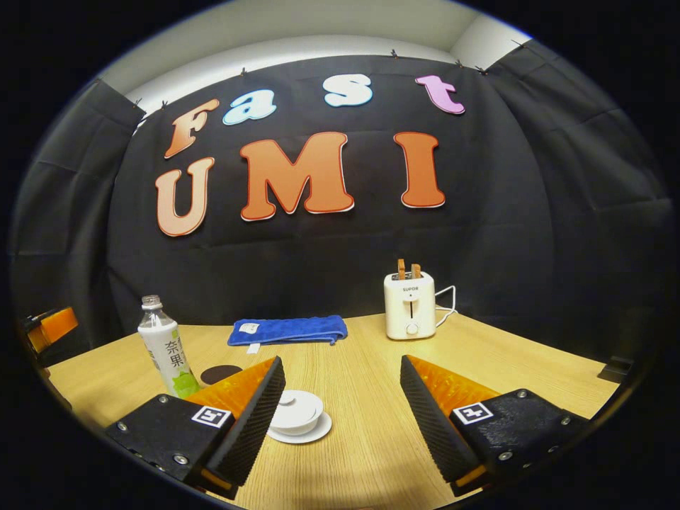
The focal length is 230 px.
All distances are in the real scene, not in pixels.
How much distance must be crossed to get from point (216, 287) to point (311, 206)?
1.482 feet

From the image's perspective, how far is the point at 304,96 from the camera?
26.28 inches

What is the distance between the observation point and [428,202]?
0.719 meters

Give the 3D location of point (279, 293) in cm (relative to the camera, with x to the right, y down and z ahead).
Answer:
(-20.0, 14.4, 72.2)

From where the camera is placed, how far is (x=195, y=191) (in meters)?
0.663

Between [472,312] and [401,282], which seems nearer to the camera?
[401,282]

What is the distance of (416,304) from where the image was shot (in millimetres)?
497

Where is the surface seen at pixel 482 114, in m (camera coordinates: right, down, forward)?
(0.616, -0.695, 0.651)

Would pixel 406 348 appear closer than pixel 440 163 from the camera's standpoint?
Yes

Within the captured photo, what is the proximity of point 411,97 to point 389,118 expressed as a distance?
0.192 metres

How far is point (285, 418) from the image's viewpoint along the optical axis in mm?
178

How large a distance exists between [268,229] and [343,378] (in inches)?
21.48

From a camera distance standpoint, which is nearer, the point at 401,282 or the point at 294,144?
the point at 401,282

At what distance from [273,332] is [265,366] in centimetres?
50.7

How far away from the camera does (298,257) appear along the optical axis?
71.8cm

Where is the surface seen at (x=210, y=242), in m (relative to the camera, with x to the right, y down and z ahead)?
(-0.439, -0.050, 0.685)

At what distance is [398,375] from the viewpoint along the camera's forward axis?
34.5 centimetres

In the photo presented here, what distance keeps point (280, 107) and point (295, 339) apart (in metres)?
0.904

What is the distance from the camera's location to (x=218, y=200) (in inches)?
26.69

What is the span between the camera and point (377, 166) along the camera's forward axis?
2.304 ft

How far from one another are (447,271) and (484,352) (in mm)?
432
